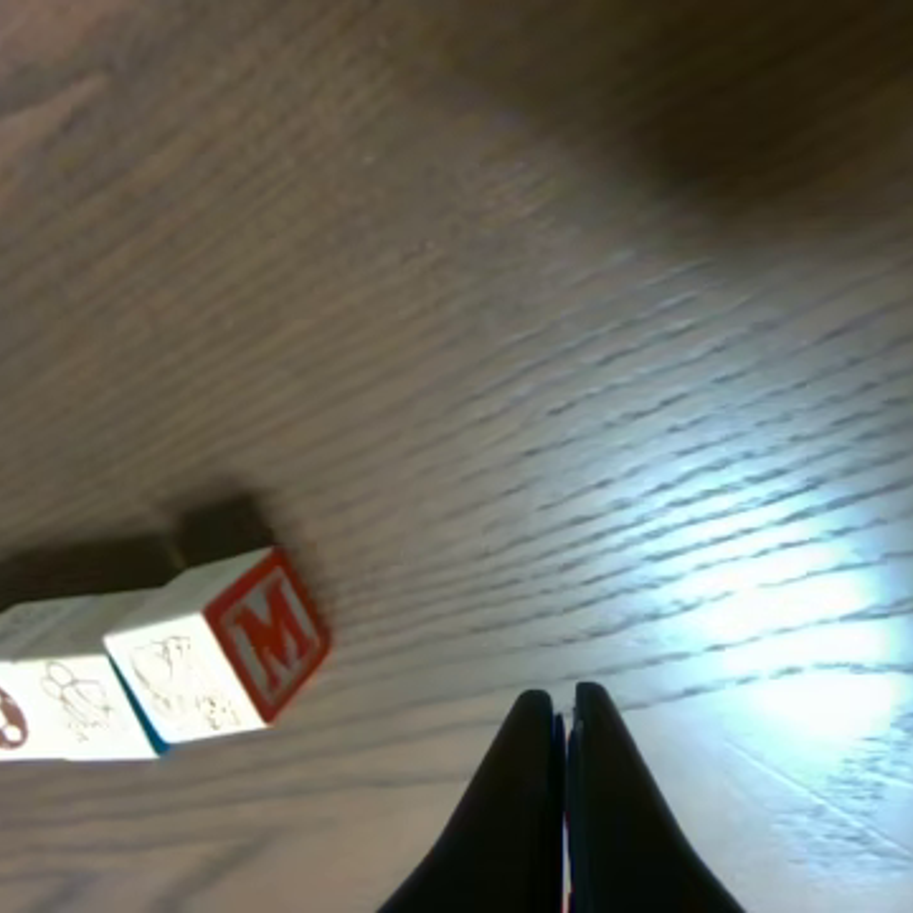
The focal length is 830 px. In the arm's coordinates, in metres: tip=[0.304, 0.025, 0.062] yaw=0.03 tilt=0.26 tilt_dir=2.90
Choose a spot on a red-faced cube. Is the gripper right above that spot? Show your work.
Red-faced cube: pixel (219, 645)
Going straight down, the gripper lands at: (645, 500)
Error right in the image: about -0.083 m
Error up in the image: about -0.030 m
Image right, in the arm's axes = (cos(yaw), sin(yaw)) = (cos(0.03), sin(0.03)) = (1.000, 0.030)
Image up, in the arm's axes = (-sin(yaw), cos(yaw)) = (-0.030, 1.000)
Move = error right * image right + error up * image up = -0.083 * (1.000, 0.030) + (-0.030) * (-0.030, 1.000) = (-0.082, -0.032) m
New position = tip + move = (0.304, 0.025) + (-0.082, -0.032) = (0.222, -0.007) m
Length of the move = sqrt((-0.082)^2 + (-0.032)^2) = 0.088 m
Lined up (within 0.02 m)? 0.088 >= 0.02, so no
